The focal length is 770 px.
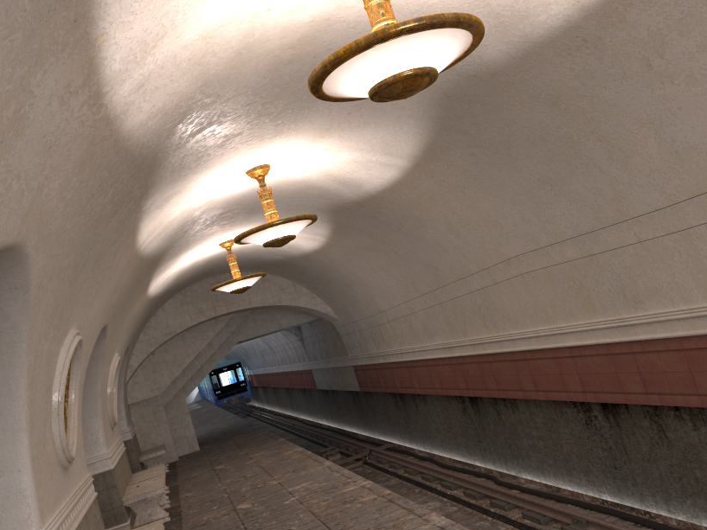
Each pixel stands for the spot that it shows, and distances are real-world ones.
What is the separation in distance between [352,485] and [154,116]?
20.0 ft

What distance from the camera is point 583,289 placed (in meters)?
8.38

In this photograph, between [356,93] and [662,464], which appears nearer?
[356,93]

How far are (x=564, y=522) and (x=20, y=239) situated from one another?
741cm

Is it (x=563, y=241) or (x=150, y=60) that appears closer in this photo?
(x=150, y=60)

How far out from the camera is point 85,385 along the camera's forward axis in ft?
35.3

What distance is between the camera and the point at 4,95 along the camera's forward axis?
2.88 m

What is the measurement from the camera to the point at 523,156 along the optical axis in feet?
24.8

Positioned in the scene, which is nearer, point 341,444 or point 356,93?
point 356,93

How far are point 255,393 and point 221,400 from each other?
7.15 ft

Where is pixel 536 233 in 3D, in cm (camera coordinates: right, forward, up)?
(203, 860, 36)

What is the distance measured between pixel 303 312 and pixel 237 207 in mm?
10398

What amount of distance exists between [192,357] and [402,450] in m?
5.59

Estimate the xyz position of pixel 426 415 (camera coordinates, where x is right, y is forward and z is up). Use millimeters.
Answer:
(1437, 15230, -2986)

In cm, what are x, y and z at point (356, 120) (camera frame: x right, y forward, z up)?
(2, 776, 146)

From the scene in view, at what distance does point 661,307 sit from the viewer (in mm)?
7268

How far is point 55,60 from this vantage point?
125 inches

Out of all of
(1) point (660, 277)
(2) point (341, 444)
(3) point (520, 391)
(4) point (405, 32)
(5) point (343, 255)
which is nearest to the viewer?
(4) point (405, 32)

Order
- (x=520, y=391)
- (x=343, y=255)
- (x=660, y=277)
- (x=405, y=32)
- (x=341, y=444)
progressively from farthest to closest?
(x=341, y=444) > (x=343, y=255) > (x=520, y=391) > (x=660, y=277) > (x=405, y=32)

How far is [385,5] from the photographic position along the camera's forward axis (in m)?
4.22

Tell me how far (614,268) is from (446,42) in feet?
14.5

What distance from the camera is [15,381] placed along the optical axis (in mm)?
5027

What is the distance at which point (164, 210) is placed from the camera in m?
8.24
